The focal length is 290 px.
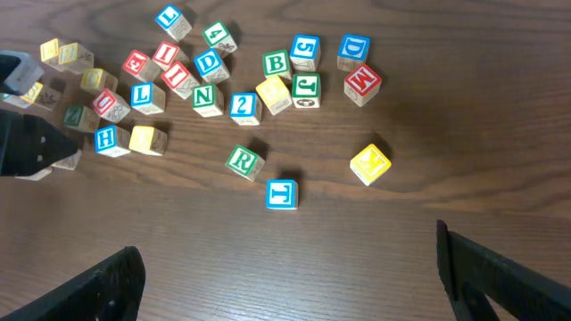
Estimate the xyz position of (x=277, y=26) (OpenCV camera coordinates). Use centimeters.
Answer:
(-0.6, -17.9, 39.0)

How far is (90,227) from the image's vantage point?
1.239 feet

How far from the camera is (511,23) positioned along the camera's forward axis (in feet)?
1.086

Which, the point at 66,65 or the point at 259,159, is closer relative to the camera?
the point at 259,159

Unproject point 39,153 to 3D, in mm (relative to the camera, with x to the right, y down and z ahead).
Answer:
(-275, -6, 325)

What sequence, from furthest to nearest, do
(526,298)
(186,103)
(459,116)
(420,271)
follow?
(186,103) → (459,116) → (420,271) → (526,298)

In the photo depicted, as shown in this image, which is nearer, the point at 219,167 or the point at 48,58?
the point at 219,167

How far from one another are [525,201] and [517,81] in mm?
132

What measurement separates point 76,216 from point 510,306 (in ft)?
1.514

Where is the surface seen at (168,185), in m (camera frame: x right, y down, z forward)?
(-0.146, 0.033, 0.369)

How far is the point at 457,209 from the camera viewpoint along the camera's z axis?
0.300 metres

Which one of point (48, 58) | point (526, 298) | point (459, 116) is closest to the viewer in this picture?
point (526, 298)

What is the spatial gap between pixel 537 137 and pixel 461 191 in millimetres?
96

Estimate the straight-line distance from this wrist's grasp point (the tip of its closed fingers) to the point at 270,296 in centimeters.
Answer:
25.0

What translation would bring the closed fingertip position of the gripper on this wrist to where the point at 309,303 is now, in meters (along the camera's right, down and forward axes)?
(0.028, 0.119, 0.212)

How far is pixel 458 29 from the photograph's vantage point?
13.45 inches

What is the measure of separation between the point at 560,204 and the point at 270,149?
0.303 m

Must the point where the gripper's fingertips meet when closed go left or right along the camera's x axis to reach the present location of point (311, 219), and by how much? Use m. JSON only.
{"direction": "right", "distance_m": 0.033}

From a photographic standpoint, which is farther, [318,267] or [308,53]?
[308,53]

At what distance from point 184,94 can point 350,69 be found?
21.5 centimetres

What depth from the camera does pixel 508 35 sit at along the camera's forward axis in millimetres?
329

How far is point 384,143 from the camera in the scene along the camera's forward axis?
329 millimetres

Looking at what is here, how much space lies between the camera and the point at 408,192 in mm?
313

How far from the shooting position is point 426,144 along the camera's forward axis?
32.0 centimetres

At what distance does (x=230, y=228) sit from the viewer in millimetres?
342

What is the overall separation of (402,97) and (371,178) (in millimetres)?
113

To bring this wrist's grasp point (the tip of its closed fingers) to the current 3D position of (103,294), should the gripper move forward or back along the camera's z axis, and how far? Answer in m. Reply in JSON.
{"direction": "back", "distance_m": 0.020}
